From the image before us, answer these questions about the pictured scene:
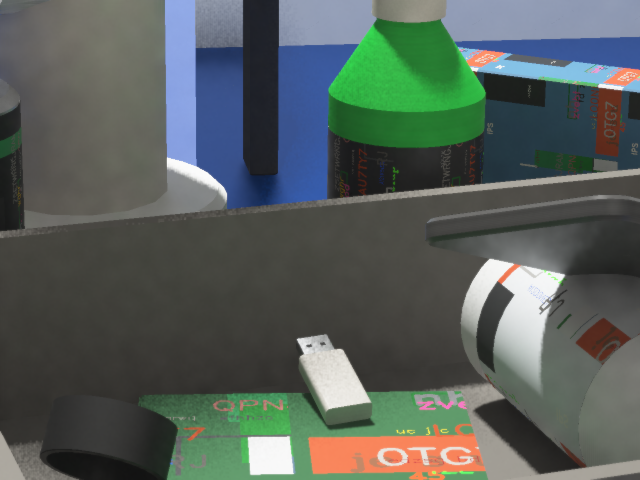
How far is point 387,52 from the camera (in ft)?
2.806

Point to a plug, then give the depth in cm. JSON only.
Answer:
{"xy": [332, 381], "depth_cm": 77.7}

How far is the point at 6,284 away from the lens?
0.790 m

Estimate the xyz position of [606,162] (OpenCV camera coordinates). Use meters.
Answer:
(0.128, -0.035, 0.959)

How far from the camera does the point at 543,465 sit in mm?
773

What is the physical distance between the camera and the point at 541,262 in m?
0.742

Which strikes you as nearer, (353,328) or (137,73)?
(353,328)

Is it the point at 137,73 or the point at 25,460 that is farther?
the point at 137,73

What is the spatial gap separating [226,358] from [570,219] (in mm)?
207

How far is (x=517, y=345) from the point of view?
2.526 ft

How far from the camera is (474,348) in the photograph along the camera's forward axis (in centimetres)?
80.6

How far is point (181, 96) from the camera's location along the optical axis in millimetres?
2713

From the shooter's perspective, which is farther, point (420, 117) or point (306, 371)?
point (420, 117)

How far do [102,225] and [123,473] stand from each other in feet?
0.381

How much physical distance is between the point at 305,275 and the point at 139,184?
14.2 cm

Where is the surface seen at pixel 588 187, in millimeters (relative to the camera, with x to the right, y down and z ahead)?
(107, -21, 860)

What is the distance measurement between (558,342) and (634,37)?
3825mm

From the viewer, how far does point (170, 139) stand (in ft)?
8.953
